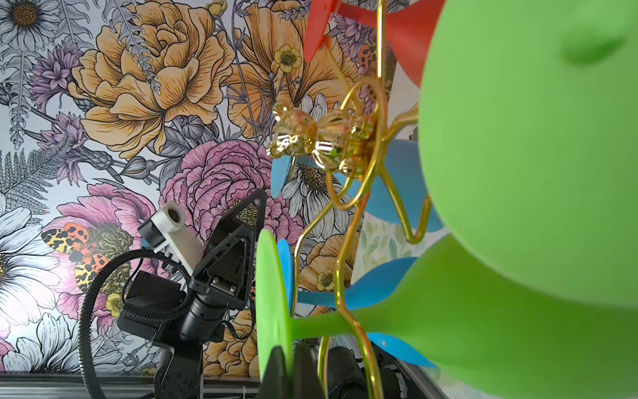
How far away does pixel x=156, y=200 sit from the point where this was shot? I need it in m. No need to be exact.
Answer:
0.66
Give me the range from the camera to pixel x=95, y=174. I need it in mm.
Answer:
608
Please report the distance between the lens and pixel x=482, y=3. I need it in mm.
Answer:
66
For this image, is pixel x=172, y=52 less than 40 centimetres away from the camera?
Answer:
nope
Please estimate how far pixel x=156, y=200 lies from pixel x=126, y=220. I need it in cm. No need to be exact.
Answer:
8
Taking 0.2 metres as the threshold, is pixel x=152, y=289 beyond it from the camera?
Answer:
yep
